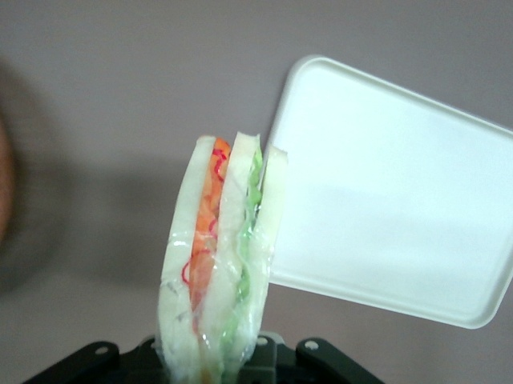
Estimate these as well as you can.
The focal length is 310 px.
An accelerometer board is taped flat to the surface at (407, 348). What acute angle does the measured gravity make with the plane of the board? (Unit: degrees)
About 90°.
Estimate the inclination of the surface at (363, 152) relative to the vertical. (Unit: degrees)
About 90°.
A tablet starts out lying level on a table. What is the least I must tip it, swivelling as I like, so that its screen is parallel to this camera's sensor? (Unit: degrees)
About 12°.
